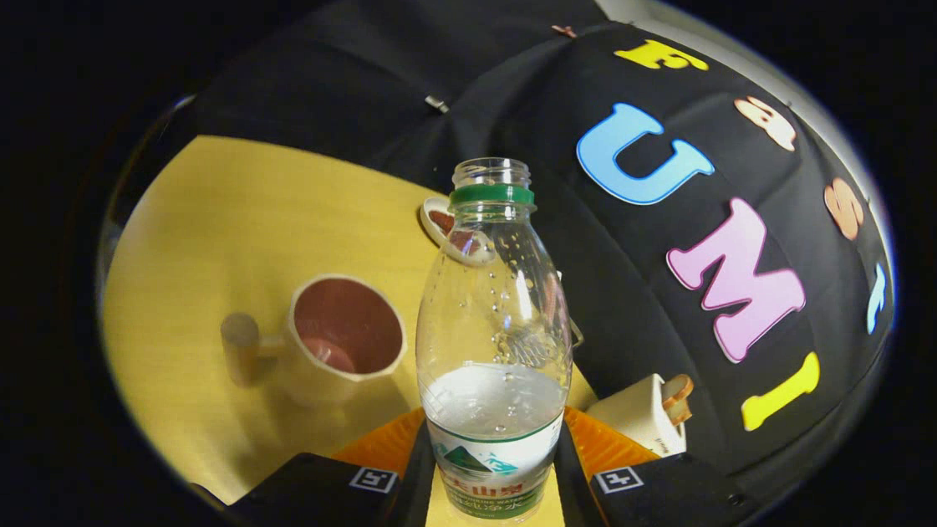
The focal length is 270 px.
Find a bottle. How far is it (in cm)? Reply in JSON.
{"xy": [493, 352], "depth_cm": 8.9}
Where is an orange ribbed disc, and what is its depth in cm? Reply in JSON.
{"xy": [387, 441], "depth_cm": 9.7}
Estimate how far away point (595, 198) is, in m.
0.59
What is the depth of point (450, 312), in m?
0.09
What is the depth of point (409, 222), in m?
0.55
